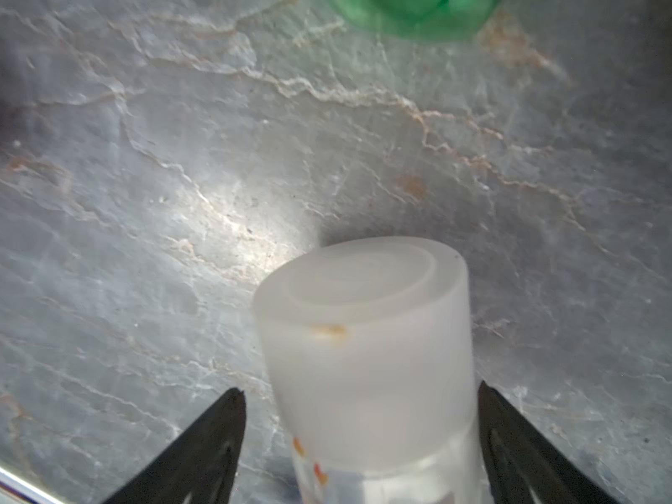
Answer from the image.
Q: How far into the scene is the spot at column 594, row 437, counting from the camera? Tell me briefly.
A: Depth: 4.5 in.
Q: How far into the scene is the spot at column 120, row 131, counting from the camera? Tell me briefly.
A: Depth: 4.2 in.
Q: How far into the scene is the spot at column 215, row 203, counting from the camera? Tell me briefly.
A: Depth: 4.3 in.
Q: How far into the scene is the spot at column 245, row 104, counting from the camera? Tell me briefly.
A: Depth: 3.9 in.
